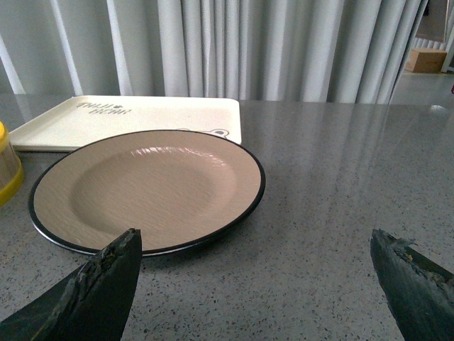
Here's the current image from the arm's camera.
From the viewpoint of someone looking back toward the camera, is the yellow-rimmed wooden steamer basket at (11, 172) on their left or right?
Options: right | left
right
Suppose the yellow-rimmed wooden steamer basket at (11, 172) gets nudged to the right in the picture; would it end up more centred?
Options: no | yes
yes
